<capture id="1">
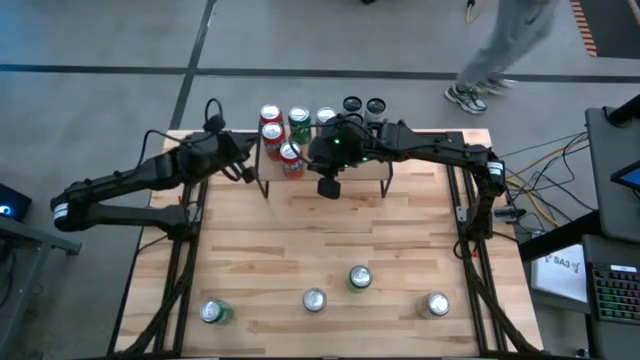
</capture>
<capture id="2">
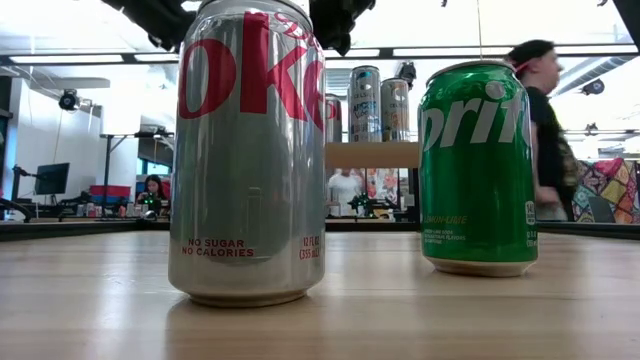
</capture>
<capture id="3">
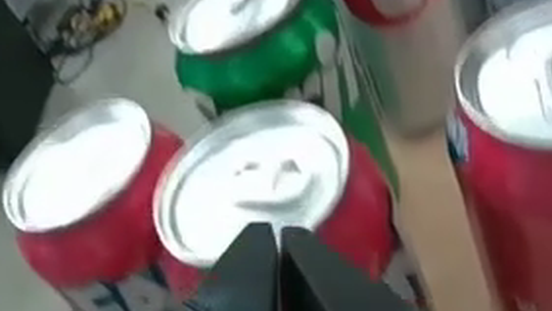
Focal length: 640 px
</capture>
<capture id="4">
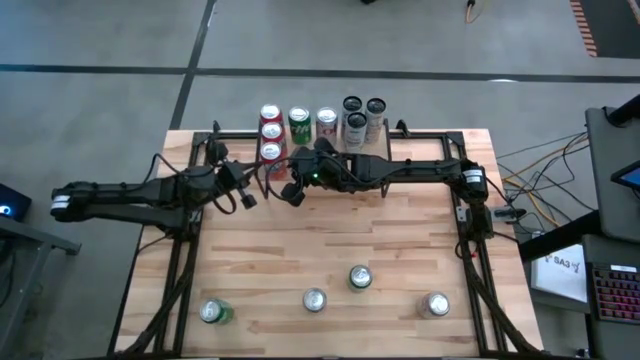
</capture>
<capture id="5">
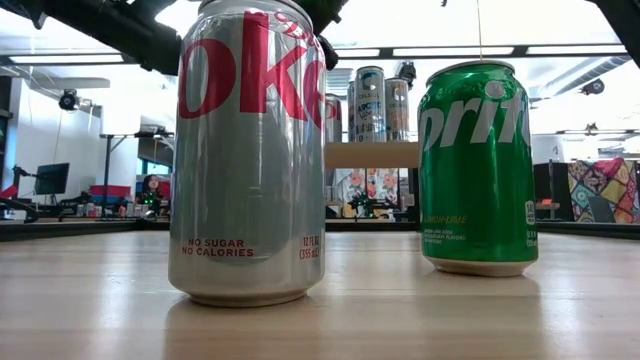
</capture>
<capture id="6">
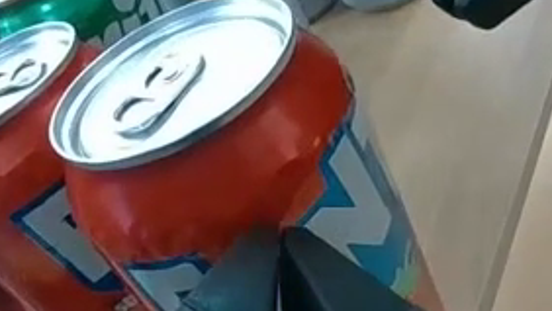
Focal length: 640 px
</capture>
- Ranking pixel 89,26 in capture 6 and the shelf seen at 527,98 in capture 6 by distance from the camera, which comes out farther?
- the shelf seen at 527,98 in capture 6
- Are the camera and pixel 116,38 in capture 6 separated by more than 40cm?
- no
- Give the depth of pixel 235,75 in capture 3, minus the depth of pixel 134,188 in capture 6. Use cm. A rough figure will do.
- 11cm
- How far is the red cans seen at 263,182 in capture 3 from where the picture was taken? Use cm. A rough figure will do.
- 16cm
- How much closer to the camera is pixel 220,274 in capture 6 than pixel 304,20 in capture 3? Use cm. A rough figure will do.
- 14cm
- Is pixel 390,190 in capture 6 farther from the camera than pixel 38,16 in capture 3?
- no
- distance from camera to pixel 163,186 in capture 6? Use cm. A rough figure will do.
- 11cm
